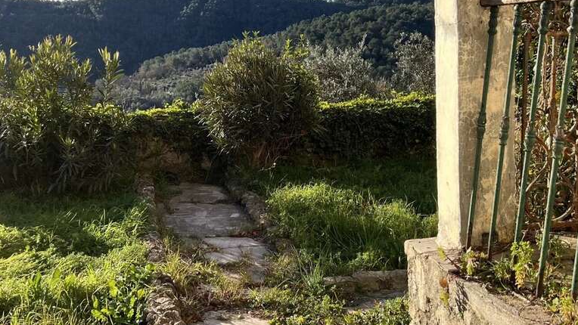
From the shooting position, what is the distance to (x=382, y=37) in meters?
19.5

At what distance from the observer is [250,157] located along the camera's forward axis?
7.72 m

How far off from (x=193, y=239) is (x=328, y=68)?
10.8 m

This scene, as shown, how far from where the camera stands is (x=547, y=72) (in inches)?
120

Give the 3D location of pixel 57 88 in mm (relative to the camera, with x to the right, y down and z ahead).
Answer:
(-2730, -870, 6395)

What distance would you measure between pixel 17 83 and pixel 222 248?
3.24m

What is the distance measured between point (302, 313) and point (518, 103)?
1.84 meters

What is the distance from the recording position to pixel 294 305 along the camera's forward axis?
12.3 feet

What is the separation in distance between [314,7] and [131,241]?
27656 millimetres

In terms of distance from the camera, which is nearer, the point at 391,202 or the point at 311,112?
the point at 391,202

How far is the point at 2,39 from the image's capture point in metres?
28.6

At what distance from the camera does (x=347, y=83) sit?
14.5m

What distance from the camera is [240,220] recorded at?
5.92m

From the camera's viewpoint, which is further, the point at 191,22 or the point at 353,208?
the point at 191,22

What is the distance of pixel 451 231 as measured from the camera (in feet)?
8.34

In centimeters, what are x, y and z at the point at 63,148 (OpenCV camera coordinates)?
(-258, -16, 622)

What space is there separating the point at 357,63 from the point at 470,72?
13.2 metres

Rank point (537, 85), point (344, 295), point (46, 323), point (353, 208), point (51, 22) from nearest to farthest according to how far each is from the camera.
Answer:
point (537, 85) → point (46, 323) → point (344, 295) → point (353, 208) → point (51, 22)

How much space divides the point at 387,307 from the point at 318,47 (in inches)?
552

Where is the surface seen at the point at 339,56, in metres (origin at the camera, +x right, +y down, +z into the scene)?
(1.41, -2.99, 15.59)

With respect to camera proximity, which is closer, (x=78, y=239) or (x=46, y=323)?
(x=46, y=323)

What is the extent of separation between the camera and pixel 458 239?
249cm

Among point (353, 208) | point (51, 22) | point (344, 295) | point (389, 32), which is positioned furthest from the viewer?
point (51, 22)
